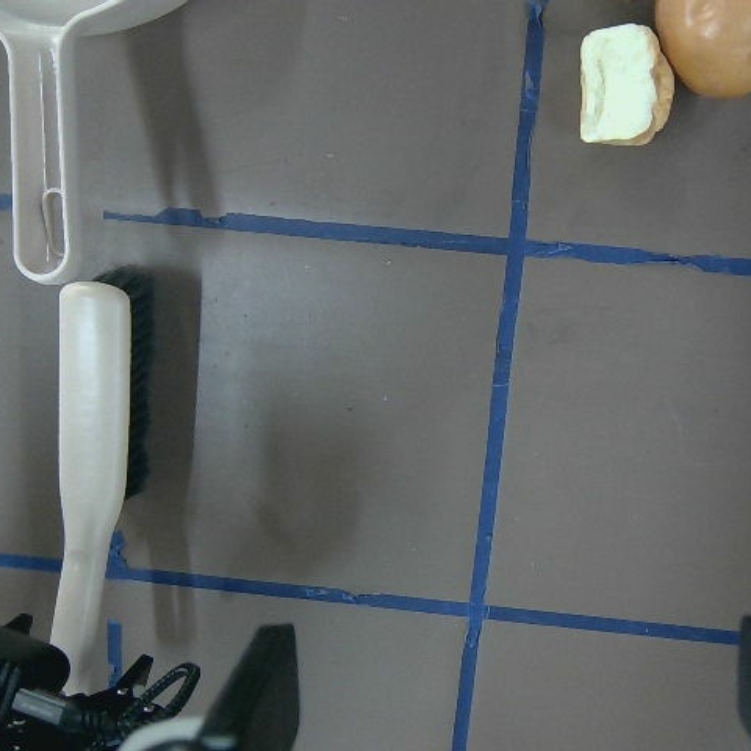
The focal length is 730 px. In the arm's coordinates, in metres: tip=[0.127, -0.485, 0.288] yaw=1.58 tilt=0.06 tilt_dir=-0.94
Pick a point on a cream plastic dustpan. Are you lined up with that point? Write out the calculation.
Cream plastic dustpan: pixel (36, 30)
Spot straight below the gripper: (502, 398)
Offset right in the picture ≈ -0.231 m
Offset up in the picture ≈ 0.206 m
Picture right, in the arm's axes = (cos(yaw), sin(yaw)) = (cos(1.58), sin(1.58)) = (-0.009, 1.000)
Picture up, in the arm's axes = (-sin(yaw), cos(yaw)) = (-1.000, -0.009)
Move = offset right × picture right + offset up × picture up = -0.231 × (-0.009, 1.000) + 0.206 × (-1.000, -0.009) = (-0.204, -0.233) m
Goal = tip + move = (0.127, -0.485) + (-0.204, -0.233) = (-0.077, -0.718) m
Distance to move = √((-0.204)² + (-0.233)²) = 0.310 m
Lined up (within 0.02 m)? 0.310 ≥ 0.02, so no
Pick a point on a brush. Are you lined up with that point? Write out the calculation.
Brush: pixel (105, 313)
Spot straight below the gripper: (502, 398)
Offset right in the picture ≈ -0.214 m
Offset up in the picture ≈ 0.062 m
Picture right, in the arm's axes = (cos(yaw), sin(yaw)) = (cos(1.58), sin(1.58)) = (-0.009, 1.000)
Picture up, in the arm's axes = (-sin(yaw), cos(yaw)) = (-1.000, -0.009)
Move = offset right × picture right + offset up × picture up = -0.214 × (-0.009, 1.000) + 0.062 × (-1.000, -0.009) = (-0.060, -0.215) m
Goal = tip + move = (0.127, -0.485) + (-0.060, -0.215) = (0.067, -0.700) m
Distance to move = √((-0.060)² + (-0.215)²) = 0.223 m
Lined up (within 0.02 m)? 0.223 ≥ 0.02, so no
